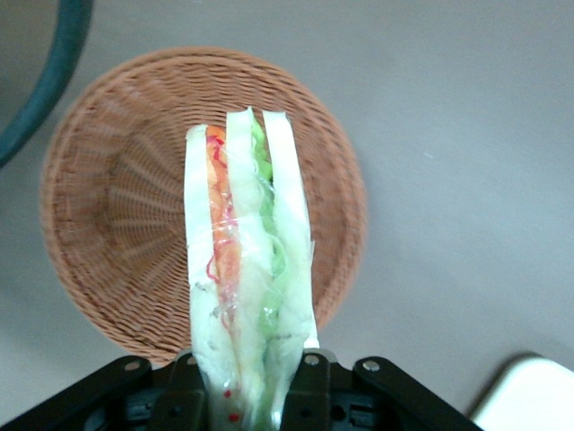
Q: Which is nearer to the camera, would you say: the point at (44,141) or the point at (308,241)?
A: point at (308,241)
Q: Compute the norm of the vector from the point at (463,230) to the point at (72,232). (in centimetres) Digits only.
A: 38.2
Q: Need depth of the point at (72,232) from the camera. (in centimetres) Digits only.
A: 32.9
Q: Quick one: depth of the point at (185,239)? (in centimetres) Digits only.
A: 35.5
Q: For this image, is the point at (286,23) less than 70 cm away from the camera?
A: Yes
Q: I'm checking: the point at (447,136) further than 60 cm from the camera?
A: No
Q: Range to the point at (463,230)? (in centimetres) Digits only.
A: 34.8
